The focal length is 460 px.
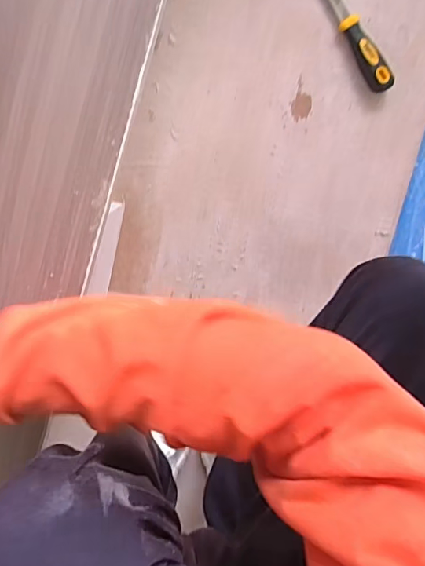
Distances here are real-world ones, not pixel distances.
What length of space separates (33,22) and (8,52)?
27 millimetres

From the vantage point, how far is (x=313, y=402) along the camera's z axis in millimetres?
243

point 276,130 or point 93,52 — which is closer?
point 93,52

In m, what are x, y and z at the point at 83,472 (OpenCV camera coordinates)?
(-0.067, 0.097, 0.248)

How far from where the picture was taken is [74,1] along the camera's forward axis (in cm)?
29.2

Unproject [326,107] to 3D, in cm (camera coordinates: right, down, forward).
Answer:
(15.7, -24.3, 61.3)

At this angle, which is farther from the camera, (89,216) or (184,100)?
(184,100)

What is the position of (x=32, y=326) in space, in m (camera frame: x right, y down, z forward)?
(-0.107, 0.026, 0.276)

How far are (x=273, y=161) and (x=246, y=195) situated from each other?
0.06 m

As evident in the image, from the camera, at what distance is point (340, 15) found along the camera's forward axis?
1.888 feet

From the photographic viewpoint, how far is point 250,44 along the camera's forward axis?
58.1 centimetres

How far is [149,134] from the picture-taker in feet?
1.96

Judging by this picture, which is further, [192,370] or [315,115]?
[315,115]

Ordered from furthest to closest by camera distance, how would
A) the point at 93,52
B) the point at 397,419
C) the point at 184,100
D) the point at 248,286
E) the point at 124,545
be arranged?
the point at 248,286 → the point at 184,100 → the point at 93,52 → the point at 397,419 → the point at 124,545

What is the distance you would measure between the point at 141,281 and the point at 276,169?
0.806 ft

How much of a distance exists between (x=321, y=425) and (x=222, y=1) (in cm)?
54.8

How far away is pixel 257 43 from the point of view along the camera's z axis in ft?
1.91

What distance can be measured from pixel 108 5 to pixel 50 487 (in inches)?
11.56

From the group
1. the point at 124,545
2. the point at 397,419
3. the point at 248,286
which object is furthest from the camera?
the point at 248,286

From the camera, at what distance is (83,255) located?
33.6cm

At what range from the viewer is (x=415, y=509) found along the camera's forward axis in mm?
206

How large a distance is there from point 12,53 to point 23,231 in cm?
12.4

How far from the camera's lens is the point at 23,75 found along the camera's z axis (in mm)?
302
